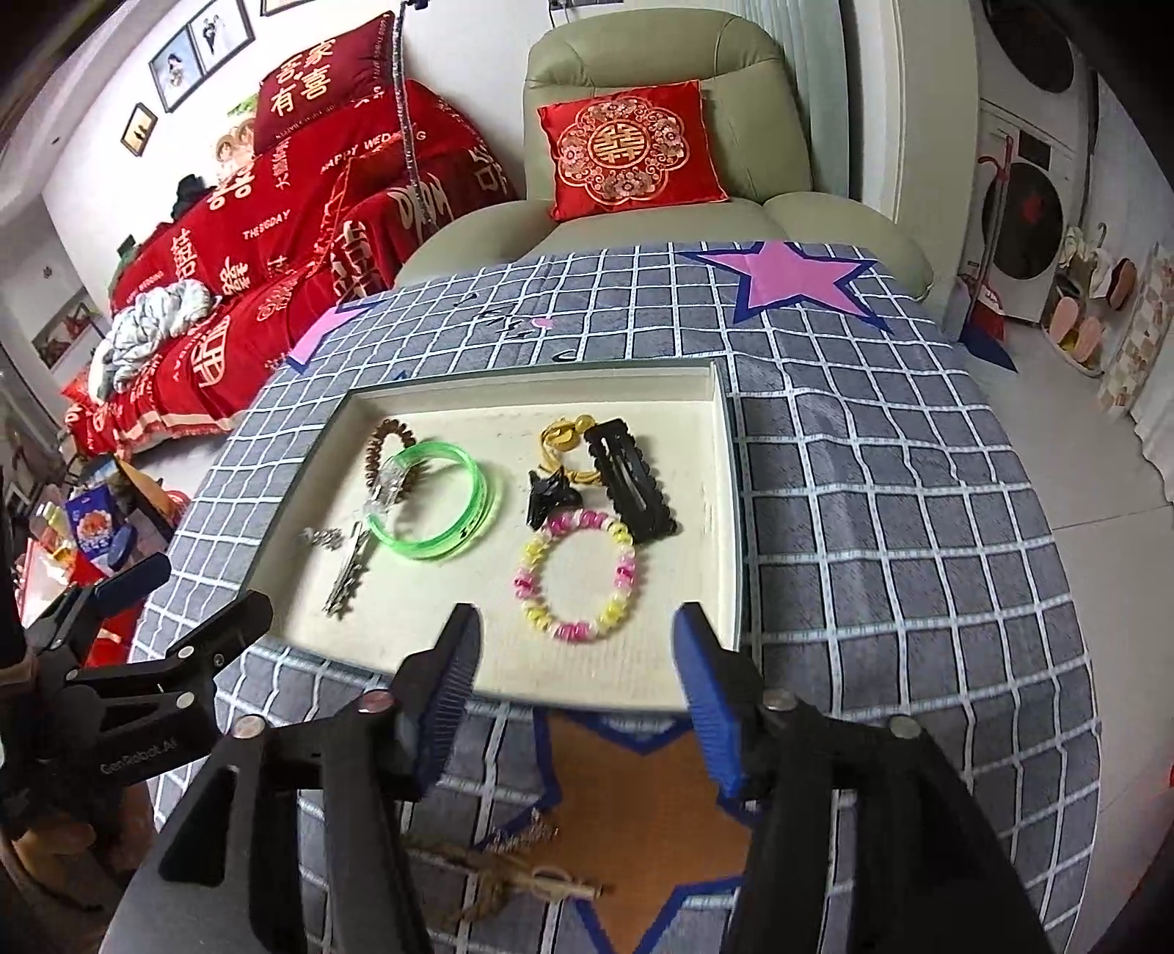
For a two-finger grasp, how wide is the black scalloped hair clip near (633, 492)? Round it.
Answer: That'd be about 1 inch.
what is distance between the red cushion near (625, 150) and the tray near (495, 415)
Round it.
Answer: It's about 35 inches.
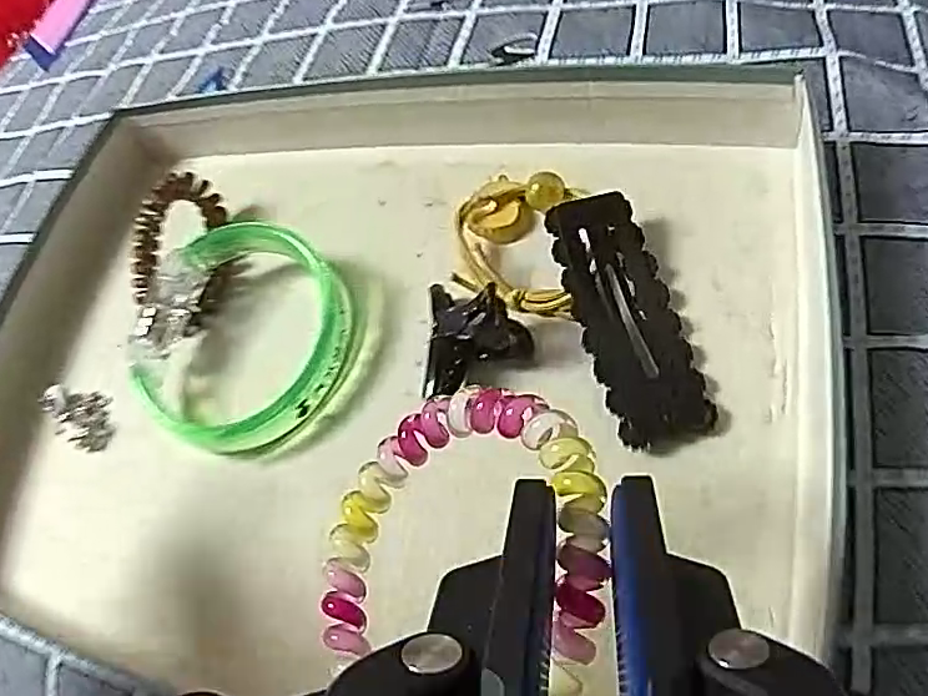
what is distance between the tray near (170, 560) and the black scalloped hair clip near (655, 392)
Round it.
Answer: It's about 6 inches.
